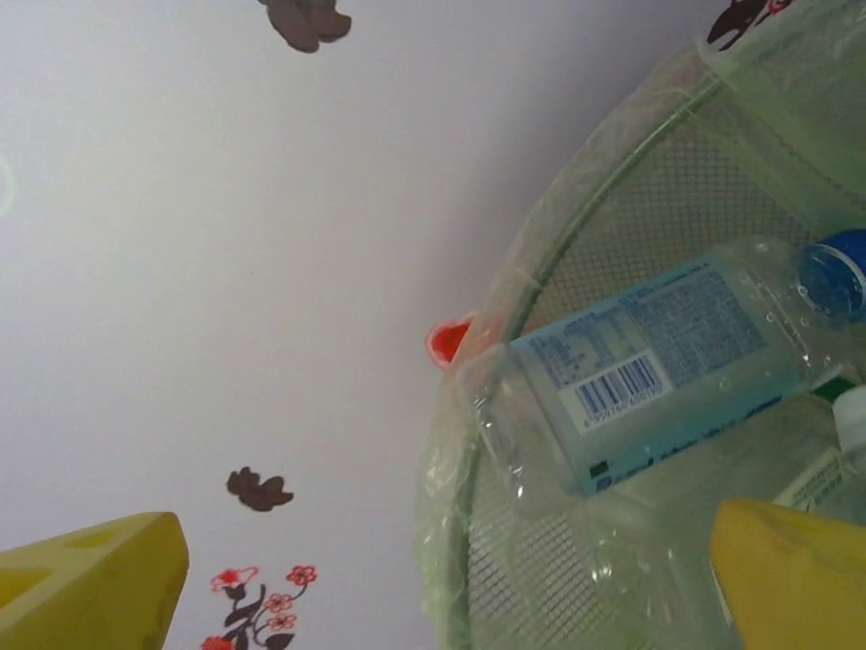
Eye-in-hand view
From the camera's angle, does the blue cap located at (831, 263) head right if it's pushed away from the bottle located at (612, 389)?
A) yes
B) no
A) yes
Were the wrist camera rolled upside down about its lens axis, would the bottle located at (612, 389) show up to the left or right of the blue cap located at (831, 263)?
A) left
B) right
B) right
